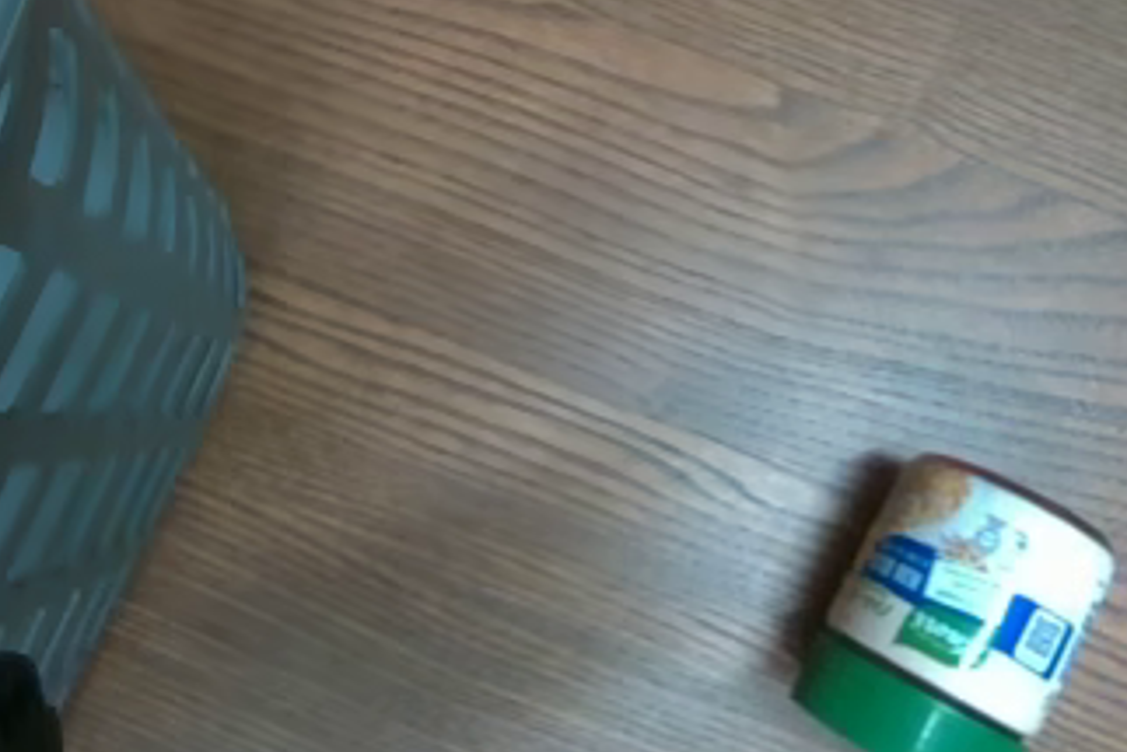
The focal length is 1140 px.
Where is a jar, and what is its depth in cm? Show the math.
Pixel: (978, 585)
Edge pixels: (850, 575), (1063, 681)
Span in the image = sqrt((1063 - 850)**2 + (681 - 575)**2) = 238 px
Real span ~ 6.3 cm
Distance = focal length * real span / span in the image = 1140 * 6.3 / 238 = 30.2 cm
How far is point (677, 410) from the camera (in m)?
0.38
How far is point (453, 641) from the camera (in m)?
0.36
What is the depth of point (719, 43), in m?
0.39
